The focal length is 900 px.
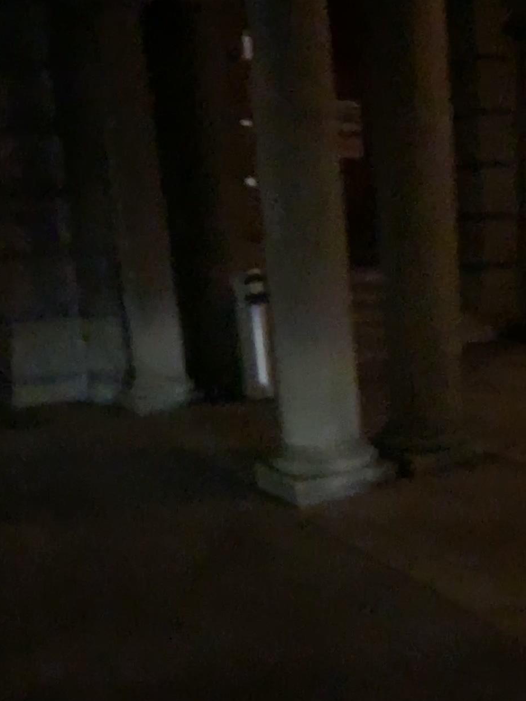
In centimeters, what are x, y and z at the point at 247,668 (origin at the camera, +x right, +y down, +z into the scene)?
(-5, 103, 287)

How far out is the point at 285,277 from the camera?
15.0ft

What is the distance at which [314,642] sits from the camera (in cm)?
299

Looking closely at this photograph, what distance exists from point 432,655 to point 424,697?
0.25 metres

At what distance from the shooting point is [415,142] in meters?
4.71

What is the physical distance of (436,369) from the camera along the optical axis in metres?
4.87

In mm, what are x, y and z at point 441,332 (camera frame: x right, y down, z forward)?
(960, -102, 4848)

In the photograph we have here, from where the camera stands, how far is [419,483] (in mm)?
4546

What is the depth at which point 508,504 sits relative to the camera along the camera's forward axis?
4.10 m

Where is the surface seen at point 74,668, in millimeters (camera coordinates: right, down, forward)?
(-631, 1064, 2996)

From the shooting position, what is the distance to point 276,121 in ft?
14.5

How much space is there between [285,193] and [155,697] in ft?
8.40

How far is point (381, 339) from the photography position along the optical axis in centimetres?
498

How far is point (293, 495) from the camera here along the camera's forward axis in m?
4.50
